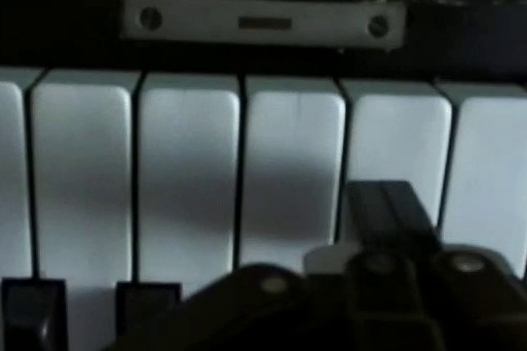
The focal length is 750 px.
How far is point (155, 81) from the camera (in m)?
0.173
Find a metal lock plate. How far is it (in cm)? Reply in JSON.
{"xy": [262, 25], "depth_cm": 18.1}
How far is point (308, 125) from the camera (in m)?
0.168
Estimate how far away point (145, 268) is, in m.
0.178
